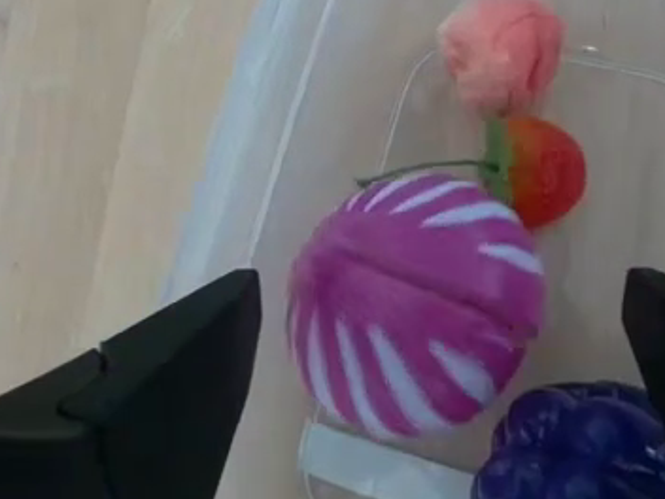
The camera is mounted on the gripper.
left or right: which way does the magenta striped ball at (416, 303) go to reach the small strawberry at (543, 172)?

right

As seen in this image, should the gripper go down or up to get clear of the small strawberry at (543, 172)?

down

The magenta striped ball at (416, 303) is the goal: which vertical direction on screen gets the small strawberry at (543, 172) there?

down

